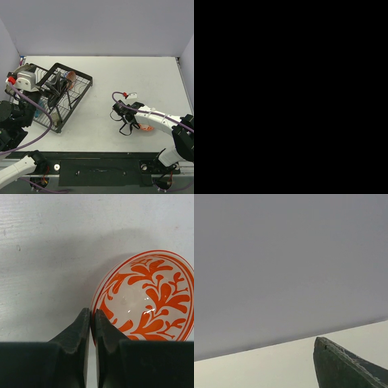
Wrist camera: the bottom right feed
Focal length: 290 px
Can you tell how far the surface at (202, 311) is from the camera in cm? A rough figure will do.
~73 cm

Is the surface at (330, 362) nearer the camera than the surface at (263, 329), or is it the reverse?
the surface at (330, 362)

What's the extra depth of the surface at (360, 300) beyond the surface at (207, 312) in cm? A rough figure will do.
~21 cm

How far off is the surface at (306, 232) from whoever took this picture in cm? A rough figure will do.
~76 cm

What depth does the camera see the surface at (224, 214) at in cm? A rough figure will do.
~65 cm

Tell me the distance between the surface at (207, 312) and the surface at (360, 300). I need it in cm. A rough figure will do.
~48 cm

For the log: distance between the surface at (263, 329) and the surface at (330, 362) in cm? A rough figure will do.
~73 cm

